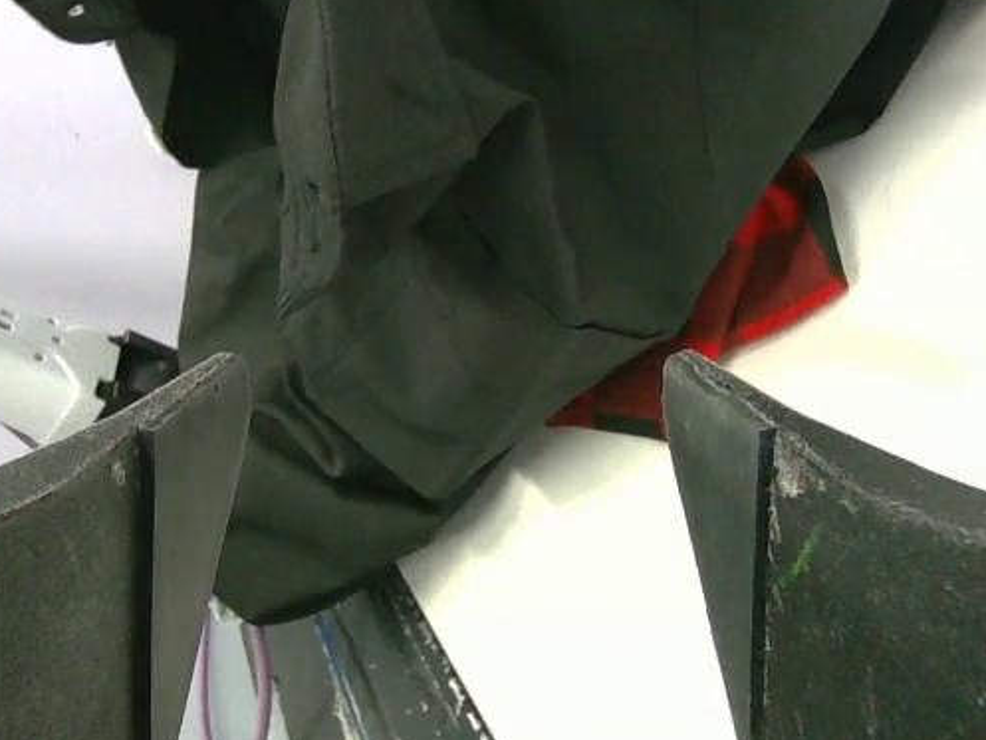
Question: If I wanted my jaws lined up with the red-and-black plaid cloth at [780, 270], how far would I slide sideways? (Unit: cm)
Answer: 11.7 centimetres right

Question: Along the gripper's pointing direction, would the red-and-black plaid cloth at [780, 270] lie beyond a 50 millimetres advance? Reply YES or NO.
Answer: YES

